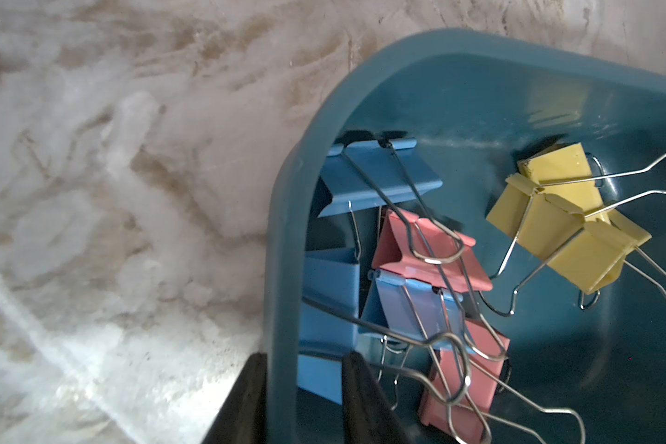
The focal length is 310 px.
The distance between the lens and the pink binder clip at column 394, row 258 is 12.5 cm.
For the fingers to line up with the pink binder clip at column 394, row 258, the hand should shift 3.4 cm to the right.
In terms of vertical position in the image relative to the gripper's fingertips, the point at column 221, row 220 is further up.
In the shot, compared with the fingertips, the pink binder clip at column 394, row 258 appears higher.
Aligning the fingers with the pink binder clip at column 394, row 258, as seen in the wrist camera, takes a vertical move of 0.8 cm up.
